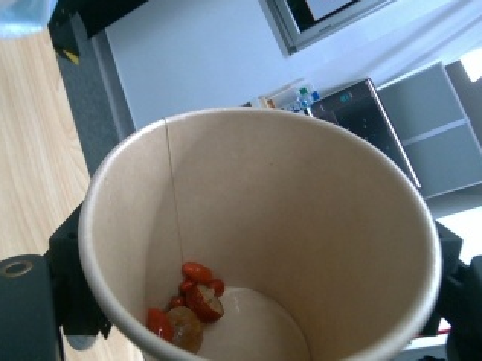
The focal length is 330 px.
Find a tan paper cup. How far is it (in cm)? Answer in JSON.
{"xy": [282, 224], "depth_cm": 12.2}
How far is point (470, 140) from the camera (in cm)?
182.6
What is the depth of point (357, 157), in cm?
8.9
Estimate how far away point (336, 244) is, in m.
0.10
